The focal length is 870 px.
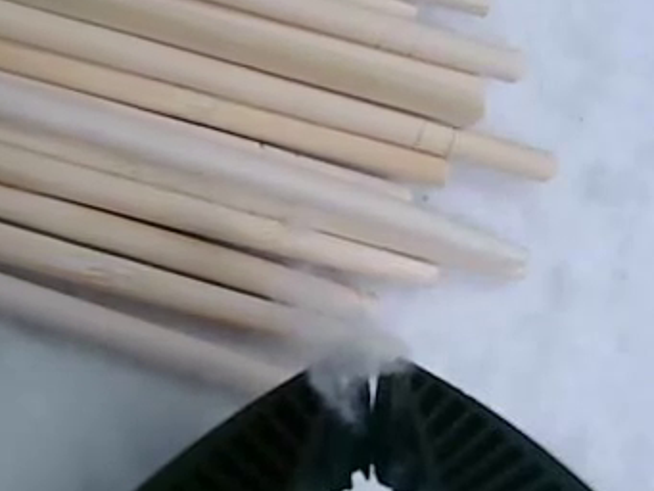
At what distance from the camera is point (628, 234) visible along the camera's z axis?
0.159 meters

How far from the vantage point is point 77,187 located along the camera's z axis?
14.4 cm

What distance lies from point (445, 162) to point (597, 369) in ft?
0.152

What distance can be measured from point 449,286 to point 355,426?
3.6cm

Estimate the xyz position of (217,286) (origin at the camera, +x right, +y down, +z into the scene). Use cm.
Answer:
(-1.8, 0.7, 14.5)

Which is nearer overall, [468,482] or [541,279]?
[468,482]

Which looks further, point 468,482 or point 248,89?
point 248,89

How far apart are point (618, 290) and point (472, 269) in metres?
0.028

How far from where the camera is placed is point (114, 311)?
14.3 cm

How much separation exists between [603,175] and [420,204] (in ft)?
0.119

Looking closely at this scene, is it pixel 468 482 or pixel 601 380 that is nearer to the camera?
pixel 468 482

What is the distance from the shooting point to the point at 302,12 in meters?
0.152

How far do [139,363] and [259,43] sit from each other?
0.057 metres

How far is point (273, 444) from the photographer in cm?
11.5

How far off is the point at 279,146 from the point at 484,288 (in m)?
0.044

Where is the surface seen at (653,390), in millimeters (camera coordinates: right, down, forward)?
(59, 26, 154)

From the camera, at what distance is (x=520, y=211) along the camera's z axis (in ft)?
0.513

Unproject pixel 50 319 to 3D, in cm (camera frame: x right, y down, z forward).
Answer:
(-4.3, 1.2, 14.1)

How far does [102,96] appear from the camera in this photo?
148 mm

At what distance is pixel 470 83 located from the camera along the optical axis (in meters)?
0.156

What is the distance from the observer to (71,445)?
14.2 centimetres
